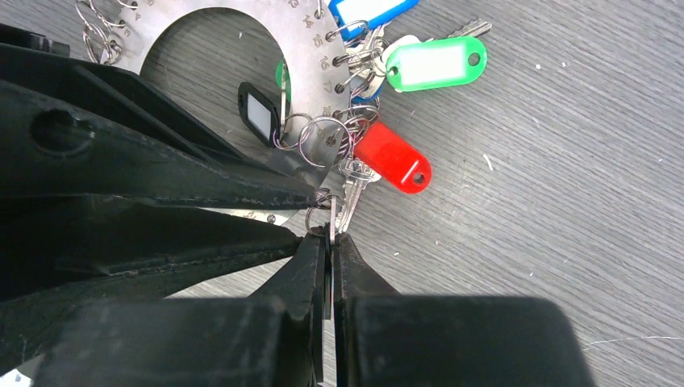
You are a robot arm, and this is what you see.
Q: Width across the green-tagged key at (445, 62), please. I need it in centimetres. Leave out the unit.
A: 2.1
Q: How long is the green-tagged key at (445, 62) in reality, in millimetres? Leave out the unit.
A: 46
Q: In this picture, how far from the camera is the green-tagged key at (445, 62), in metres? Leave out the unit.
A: 0.160
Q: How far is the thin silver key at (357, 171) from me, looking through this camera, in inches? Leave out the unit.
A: 6.8
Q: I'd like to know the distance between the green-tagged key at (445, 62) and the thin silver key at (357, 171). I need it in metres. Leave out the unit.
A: 0.065
